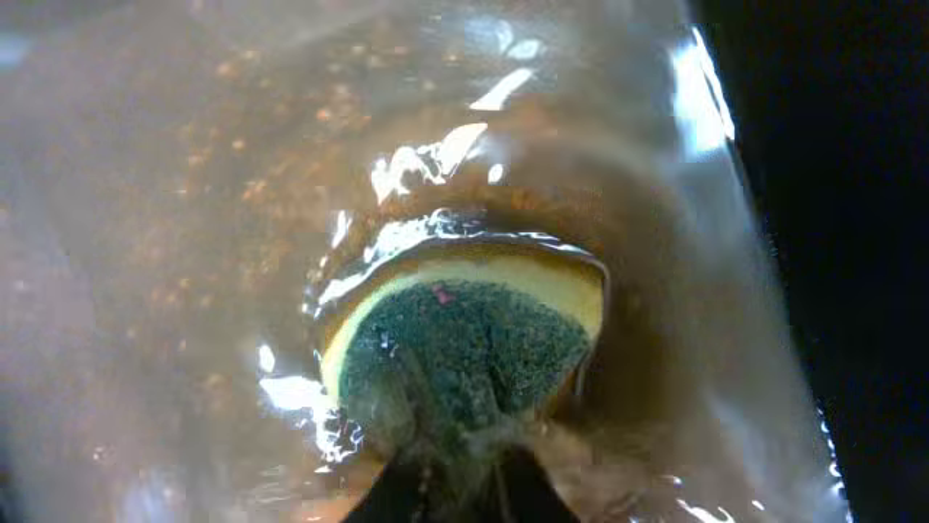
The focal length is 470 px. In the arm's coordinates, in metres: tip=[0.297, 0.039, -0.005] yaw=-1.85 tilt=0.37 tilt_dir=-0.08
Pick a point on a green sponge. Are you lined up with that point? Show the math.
Green sponge: pixel (465, 342)
Where the gripper would land: (461, 423)
Offset right in the picture ≈ 0.001 m
Offset up in the picture ≈ 0.019 m
Picture right, in the arm's axes = (cos(yaw), sin(yaw)) = (cos(-1.85), sin(-1.85)) = (-0.276, -0.961)
Picture up, in the arm's axes = (-sin(yaw), cos(yaw)) = (0.961, -0.276)
Move = offset right × picture right + offset up × picture up = 0.001 × (-0.276, -0.961) + 0.019 × (0.961, -0.276) = (0.018, -0.006) m
Target = tip + move = (0.297, 0.039) + (0.018, -0.006) = (0.315, 0.033) m
Length of the move = √(0.018² + (-0.006)²) = 0.019 m
Lined up (within 0.02 m)? 0.019 < 0.02, so yes
